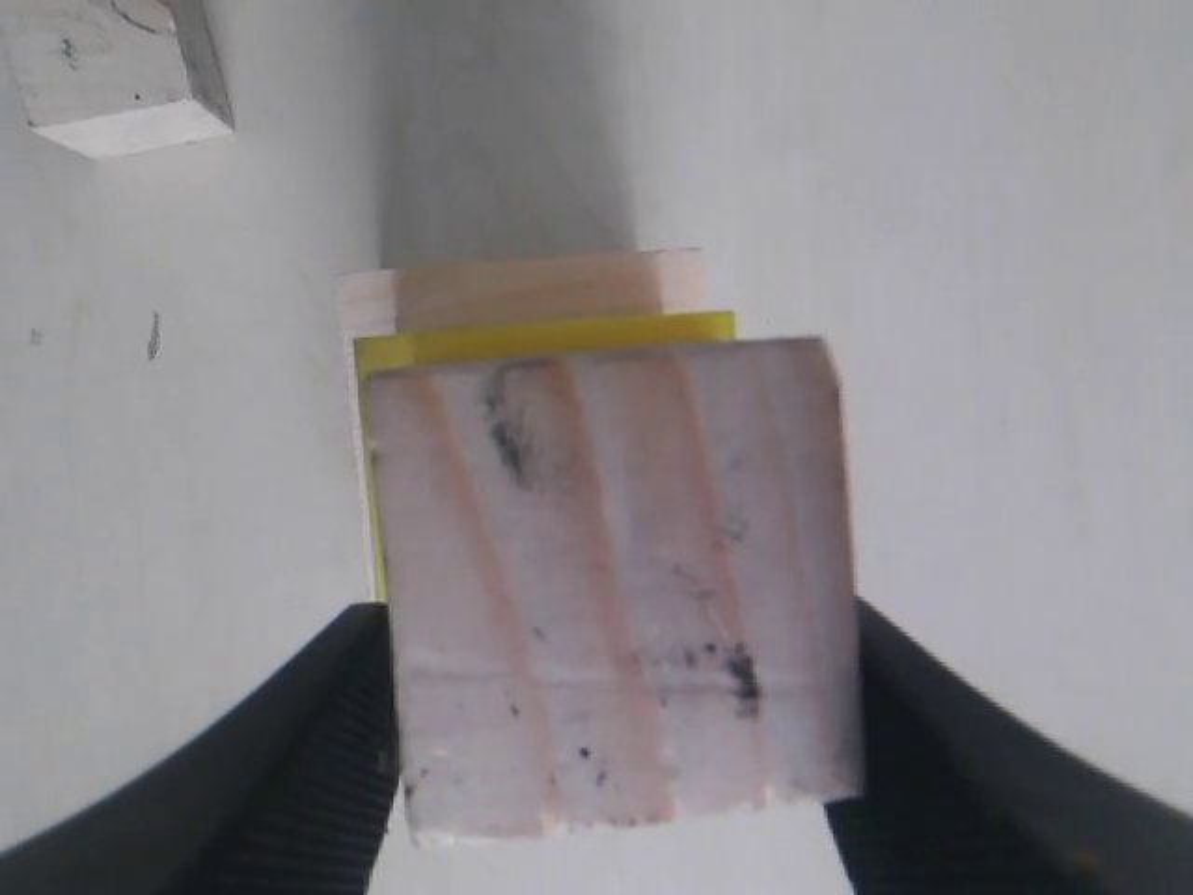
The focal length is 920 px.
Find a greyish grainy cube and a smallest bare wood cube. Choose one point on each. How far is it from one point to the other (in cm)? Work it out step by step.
Greyish grainy cube: pixel (616, 588), depth ≈ 10.2 cm
Smallest bare wood cube: pixel (110, 71), depth ≈ 24.1 cm
Gap across the image ≈ 16.7 cm
Depth gap = 24.1 - 10.2 = 13.9 cm
Total distance = sqrt(gap across the image^2 + depth gap^2) = sqrt(16.7^2 + 13.9^2) = 21.7 cm
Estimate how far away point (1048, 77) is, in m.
0.310
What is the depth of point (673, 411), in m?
0.101
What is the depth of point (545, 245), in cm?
29.4
